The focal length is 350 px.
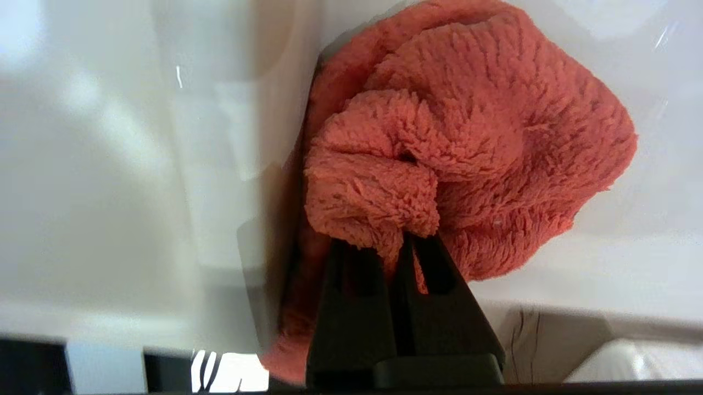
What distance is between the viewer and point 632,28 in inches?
4.31

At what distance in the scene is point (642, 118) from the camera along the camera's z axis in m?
0.123

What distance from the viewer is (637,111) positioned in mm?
122

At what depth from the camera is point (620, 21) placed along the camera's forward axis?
0.109 meters

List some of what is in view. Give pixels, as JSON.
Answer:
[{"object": "fluffy red-orange towel", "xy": [467, 148]}]

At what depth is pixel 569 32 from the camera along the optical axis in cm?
11.1
